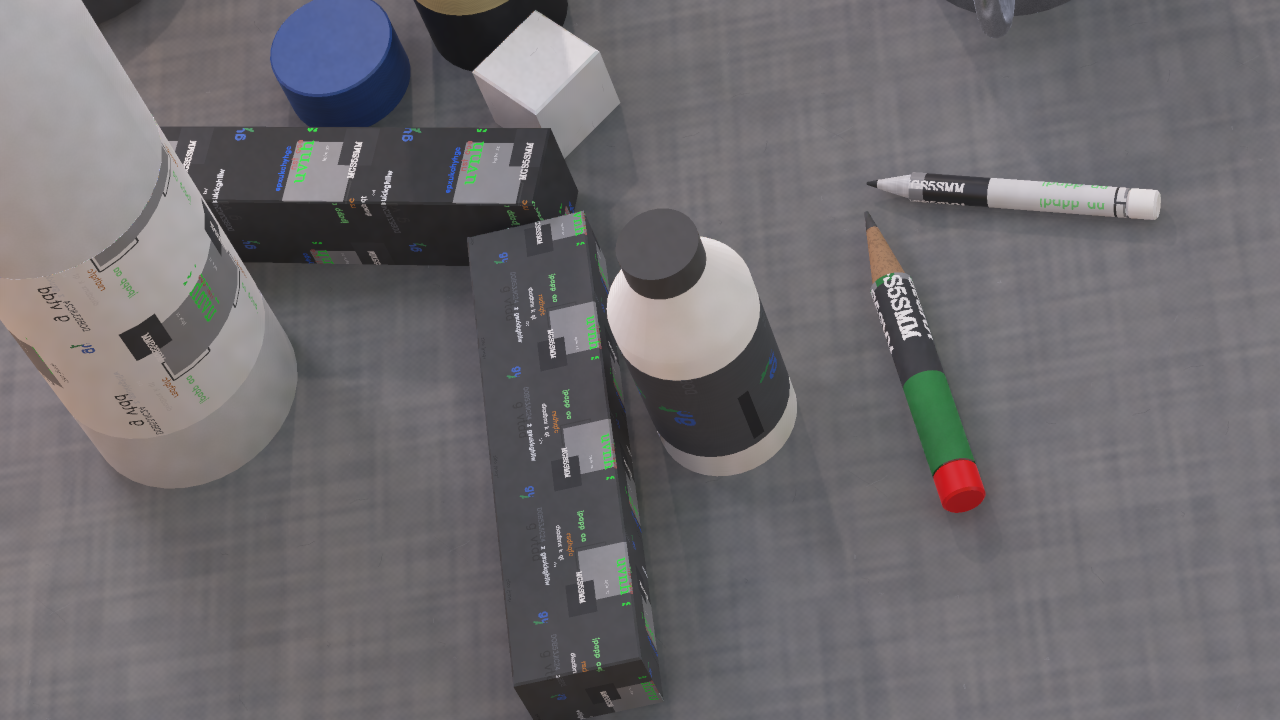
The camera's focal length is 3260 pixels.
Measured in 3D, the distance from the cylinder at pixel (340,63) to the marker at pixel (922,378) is 0.29 m.
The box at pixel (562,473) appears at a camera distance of 1.20 m.
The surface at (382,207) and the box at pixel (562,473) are 0.15 m apart.
